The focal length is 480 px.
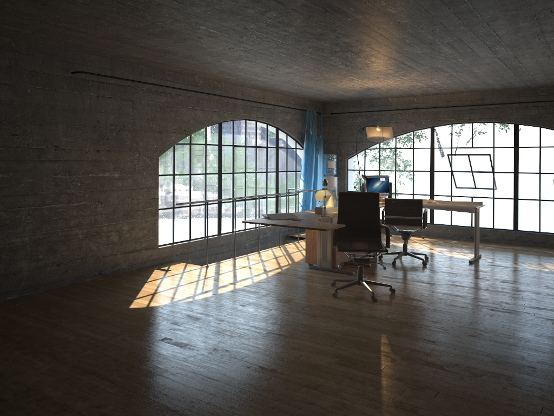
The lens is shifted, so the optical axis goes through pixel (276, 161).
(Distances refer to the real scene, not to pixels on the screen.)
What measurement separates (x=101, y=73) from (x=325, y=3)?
119 inches

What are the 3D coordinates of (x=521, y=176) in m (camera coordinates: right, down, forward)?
(9.36, 0.56, 18.25)

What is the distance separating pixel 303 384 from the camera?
2870 mm

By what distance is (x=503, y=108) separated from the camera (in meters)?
7.83

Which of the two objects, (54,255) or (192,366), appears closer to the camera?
(192,366)

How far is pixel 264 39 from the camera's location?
4616 millimetres

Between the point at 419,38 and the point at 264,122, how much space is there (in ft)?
12.9

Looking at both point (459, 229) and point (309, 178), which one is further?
point (309, 178)

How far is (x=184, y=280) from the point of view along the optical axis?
5.35 m

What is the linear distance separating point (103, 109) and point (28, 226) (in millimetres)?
1506

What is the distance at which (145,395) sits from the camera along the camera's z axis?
8.95 feet

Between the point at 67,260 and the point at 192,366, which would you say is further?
the point at 67,260

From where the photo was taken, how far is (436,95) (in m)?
8.44

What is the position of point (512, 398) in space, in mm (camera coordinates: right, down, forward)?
(1341, 1346, 2718)

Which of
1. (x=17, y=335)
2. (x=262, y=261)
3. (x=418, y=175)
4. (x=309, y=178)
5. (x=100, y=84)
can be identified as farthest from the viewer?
(x=418, y=175)

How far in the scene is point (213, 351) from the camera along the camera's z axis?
3367 millimetres

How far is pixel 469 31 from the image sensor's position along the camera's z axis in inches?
169

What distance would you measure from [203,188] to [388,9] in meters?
35.5

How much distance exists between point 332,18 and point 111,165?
313 cm

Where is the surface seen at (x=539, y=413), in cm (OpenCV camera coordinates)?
(141, 135, 256)

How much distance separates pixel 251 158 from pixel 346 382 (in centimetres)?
3703

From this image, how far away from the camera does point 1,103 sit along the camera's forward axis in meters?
4.53

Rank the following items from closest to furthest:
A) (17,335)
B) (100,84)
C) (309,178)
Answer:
1. (17,335)
2. (100,84)
3. (309,178)
